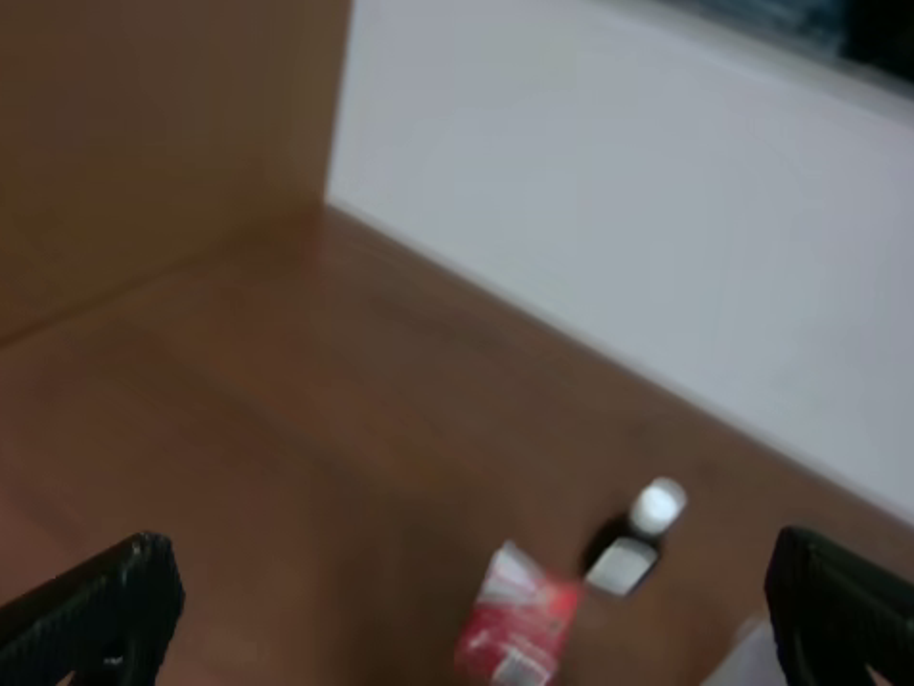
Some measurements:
[request] Putting the red packet @ (x=512, y=640) into the spot the white cap @ (x=660, y=503) currently occupies means moving it which way in the image, right or left?
[reply] right
[request] If the red packet @ (x=512, y=640) is handed over to where the white cap @ (x=660, y=503) sits, which way does it travel in the image, right or left?
[reply] right
